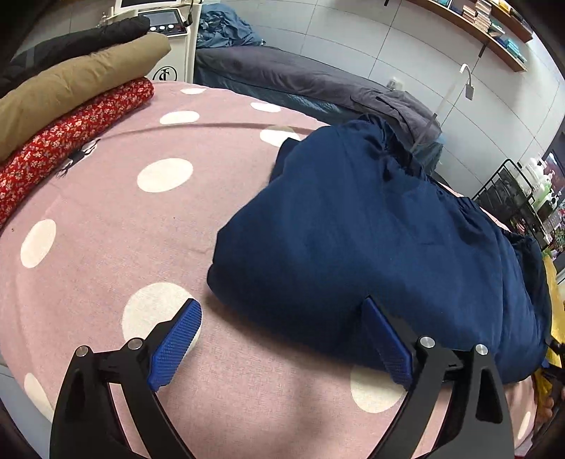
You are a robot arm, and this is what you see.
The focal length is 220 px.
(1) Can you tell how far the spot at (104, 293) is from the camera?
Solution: 134 mm
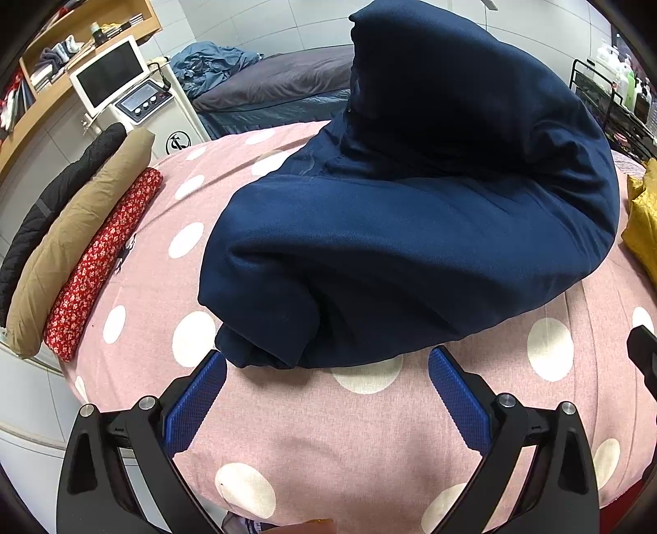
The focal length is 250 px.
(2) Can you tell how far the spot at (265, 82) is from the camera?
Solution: 874 mm
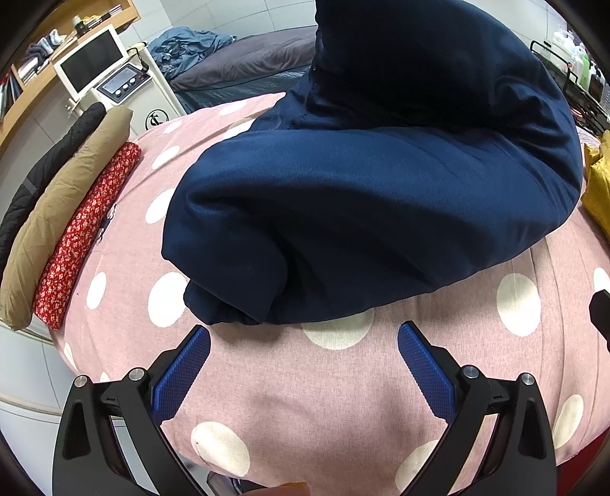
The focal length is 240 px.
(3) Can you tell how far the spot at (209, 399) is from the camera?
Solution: 176 mm
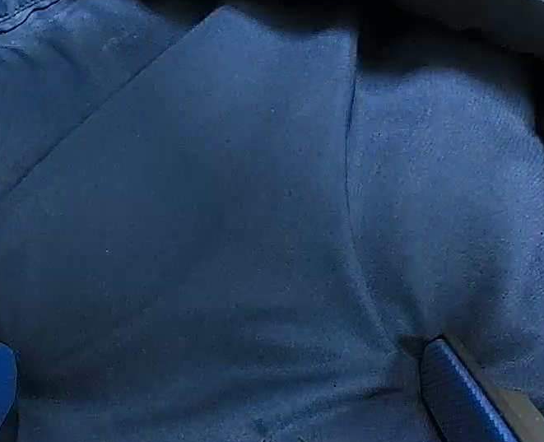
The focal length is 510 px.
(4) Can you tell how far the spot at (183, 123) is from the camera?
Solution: 124 mm
